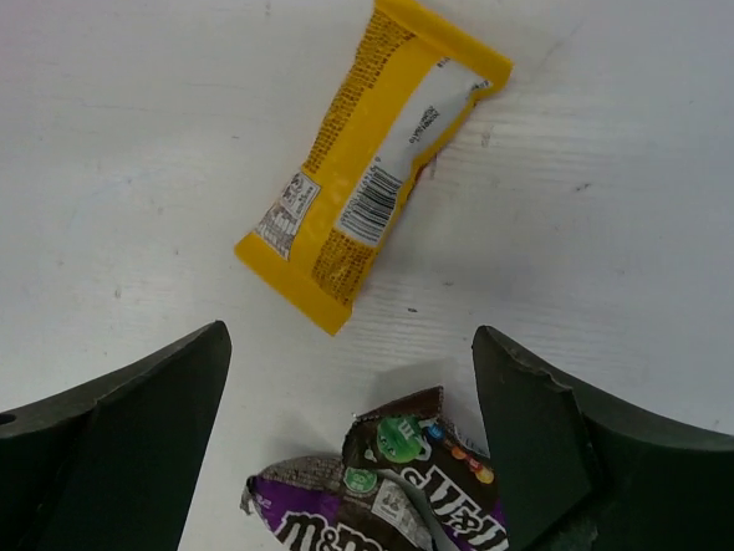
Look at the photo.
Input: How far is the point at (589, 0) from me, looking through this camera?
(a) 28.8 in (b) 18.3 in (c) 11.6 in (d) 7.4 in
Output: (d) 7.4 in
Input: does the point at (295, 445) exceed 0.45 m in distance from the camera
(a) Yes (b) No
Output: (b) No
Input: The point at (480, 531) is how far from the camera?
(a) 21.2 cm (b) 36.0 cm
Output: (a) 21.2 cm
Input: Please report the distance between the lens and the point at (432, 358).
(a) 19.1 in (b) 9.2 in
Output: (b) 9.2 in
